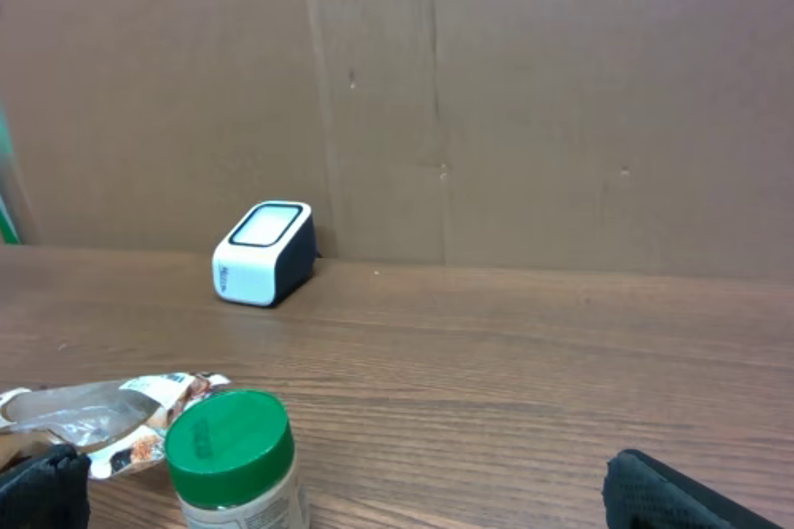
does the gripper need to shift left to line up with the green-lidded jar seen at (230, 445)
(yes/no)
Yes.

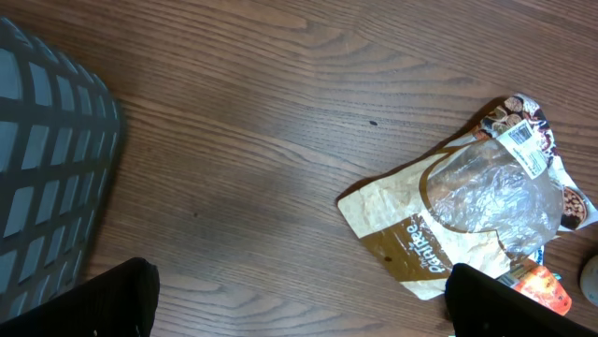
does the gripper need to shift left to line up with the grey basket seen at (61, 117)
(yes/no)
Yes.

